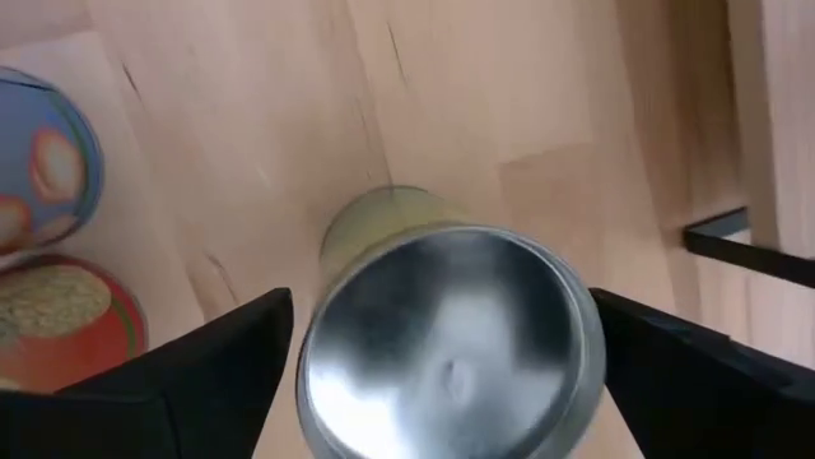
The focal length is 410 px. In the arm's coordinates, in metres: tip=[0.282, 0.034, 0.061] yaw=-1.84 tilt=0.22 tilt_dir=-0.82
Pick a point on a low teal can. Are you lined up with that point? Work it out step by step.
Low teal can: at (52, 166)
Spot straight below the gripper: (444, 302)
Error right in the picture: about -0.126 m
Error up in the picture: about 0.035 m
Picture right, in the arm's axes = (cos(yaw), sin(yaw)) = (cos(-1.84), sin(-1.84)) = (-0.266, -0.964)
Picture up, in the arm's axes = (-sin(yaw), cos(yaw)) = (0.964, -0.266)
Move = error right * picture right + error up * picture up = -0.126 * (-0.266, -0.964) + 0.035 * (0.964, -0.266) = (0.067, 0.112) m
Goal = tip + move = (0.282, 0.034) + (0.067, 0.112) = (0.349, 0.146) m
Length of the move = sqrt(0.067^2 + 0.112^2) = 0.131 m
Lined up (within 0.02 m)? 0.131 >= 0.02, so no
